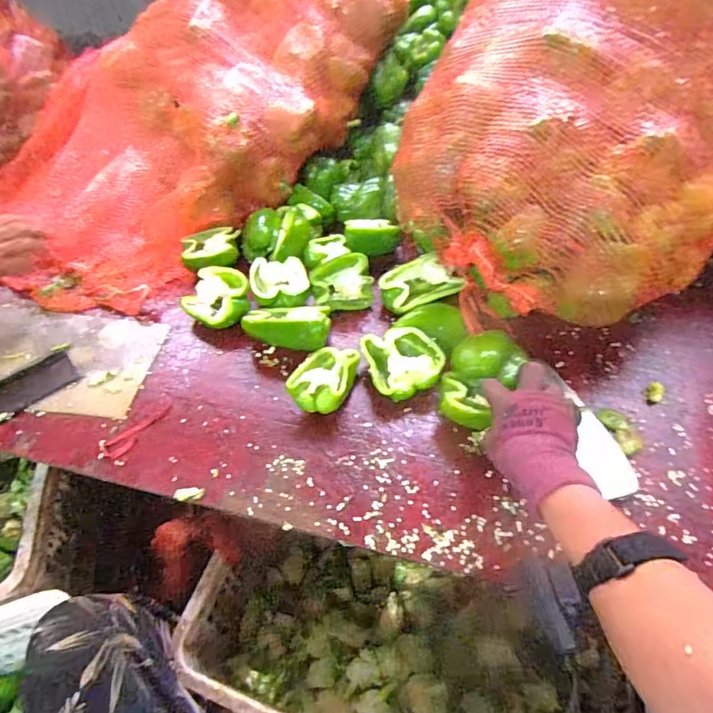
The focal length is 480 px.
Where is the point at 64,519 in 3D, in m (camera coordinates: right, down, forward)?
(-0.482, 0.269, 0.742)

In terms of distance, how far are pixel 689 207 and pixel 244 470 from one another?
1.933 ft

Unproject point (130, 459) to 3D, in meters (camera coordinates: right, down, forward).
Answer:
(-0.279, 0.128, 0.564)

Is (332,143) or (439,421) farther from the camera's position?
(332,143)

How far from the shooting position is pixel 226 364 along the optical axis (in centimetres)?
65.9

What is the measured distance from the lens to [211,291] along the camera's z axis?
0.698 m

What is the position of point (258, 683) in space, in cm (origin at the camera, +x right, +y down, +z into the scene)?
(-13.4, 44.9, 62.4)

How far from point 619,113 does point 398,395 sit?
404mm

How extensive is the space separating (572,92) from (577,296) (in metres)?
0.230

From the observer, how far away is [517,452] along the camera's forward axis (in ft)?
1.456

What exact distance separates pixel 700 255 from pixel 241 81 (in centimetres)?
70.7

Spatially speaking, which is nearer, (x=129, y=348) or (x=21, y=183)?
(x=129, y=348)

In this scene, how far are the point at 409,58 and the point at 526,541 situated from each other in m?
0.847

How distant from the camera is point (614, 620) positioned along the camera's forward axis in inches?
12.68

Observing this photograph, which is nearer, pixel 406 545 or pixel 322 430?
pixel 406 545

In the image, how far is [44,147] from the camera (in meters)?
1.256

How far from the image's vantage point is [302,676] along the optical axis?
2.065 feet

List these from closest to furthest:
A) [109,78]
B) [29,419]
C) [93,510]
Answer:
[29,419], [93,510], [109,78]

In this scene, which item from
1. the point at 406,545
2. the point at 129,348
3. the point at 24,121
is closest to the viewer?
the point at 406,545

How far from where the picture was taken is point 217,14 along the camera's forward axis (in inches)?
32.44

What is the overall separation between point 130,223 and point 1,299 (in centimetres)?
25.4

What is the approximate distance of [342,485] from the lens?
54.0cm

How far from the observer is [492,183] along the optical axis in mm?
562
